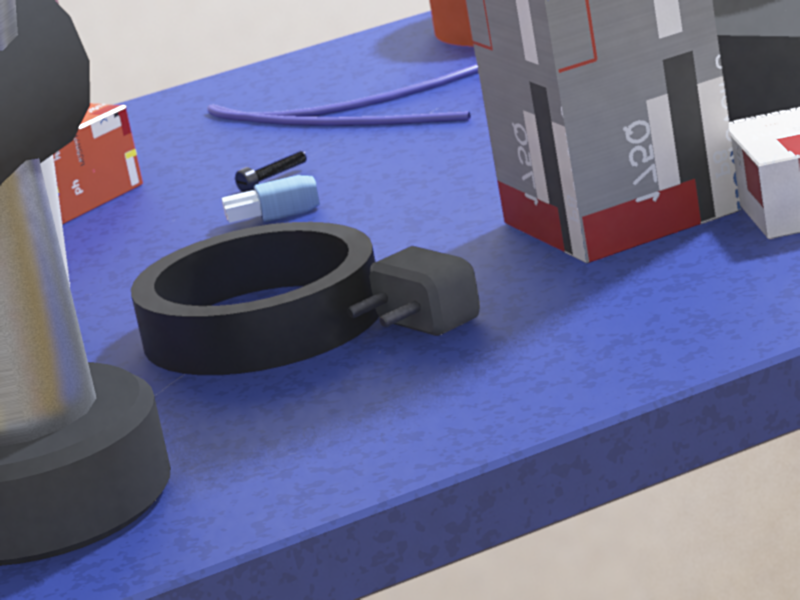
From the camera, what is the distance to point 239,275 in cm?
99.7

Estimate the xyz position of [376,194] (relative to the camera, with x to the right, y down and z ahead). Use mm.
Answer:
(-10, -46, 1089)

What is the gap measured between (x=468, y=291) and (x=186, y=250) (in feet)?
0.425

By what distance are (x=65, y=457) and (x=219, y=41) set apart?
2.721 feet

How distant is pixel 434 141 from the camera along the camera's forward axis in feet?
3.757

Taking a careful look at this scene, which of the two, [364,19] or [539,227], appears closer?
[539,227]

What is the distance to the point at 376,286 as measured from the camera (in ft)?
3.073

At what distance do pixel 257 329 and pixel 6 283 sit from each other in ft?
0.481

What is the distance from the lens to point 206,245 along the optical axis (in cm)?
99.0

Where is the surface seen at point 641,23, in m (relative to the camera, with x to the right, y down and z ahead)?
(0.091, -0.105, 0.947)

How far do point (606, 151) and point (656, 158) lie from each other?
0.023 meters

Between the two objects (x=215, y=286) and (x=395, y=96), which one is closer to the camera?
(x=215, y=286)

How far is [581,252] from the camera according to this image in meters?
0.965

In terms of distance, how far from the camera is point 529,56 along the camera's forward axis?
0.953 m

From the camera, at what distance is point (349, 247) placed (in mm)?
958

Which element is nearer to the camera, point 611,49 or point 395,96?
point 611,49

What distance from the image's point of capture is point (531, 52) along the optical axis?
95.1 centimetres
